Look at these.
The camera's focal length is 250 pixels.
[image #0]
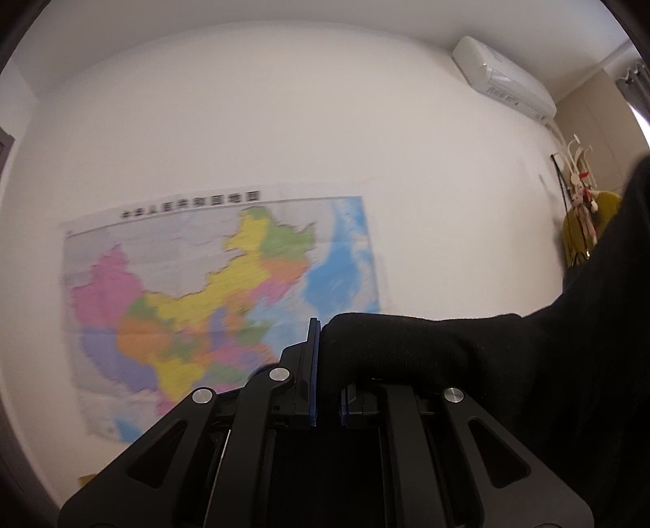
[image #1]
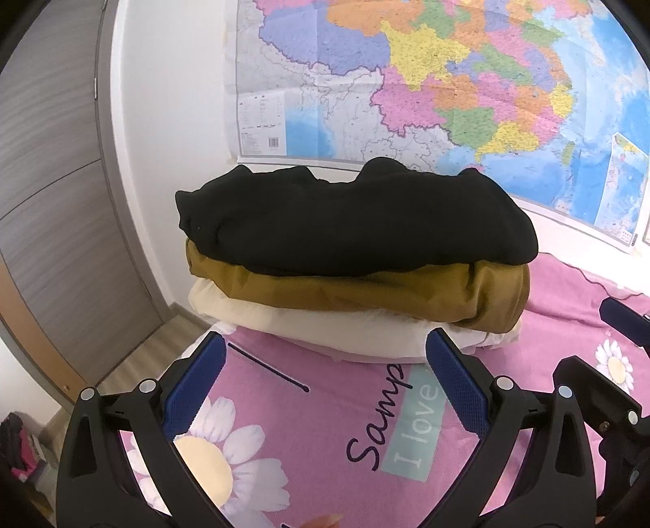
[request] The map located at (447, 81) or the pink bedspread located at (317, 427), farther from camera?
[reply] The map.
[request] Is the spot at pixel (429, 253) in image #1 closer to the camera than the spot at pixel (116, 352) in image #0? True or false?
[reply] True.
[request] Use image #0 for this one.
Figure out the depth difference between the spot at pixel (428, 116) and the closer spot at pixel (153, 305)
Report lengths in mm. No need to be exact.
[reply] 228 millimeters.
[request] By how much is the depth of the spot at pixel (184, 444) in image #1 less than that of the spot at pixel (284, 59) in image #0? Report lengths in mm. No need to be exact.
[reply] 480 millimeters.
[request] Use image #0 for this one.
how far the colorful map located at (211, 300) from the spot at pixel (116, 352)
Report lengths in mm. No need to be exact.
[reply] 304 millimeters.
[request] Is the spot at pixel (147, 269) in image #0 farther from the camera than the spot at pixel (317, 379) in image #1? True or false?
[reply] True.
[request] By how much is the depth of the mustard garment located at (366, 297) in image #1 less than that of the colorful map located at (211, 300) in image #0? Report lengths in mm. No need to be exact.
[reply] 290 millimeters.
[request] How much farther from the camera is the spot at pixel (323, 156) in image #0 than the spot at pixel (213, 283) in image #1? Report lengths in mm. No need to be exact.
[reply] 279 millimeters.
